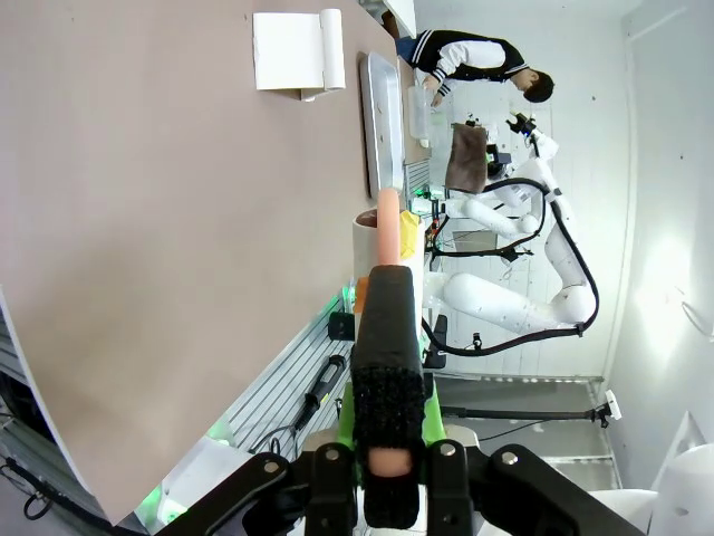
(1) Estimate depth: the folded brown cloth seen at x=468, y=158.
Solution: Around 926 mm
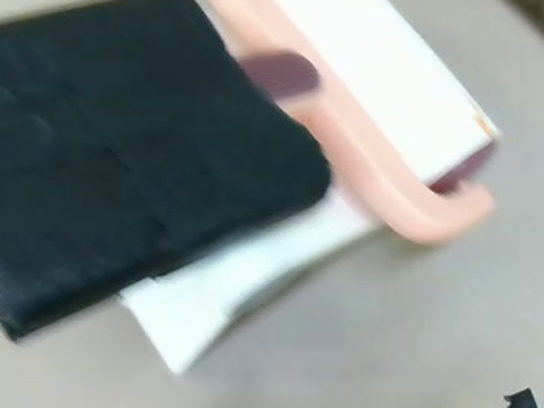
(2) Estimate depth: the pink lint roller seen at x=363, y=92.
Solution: Around 180 mm
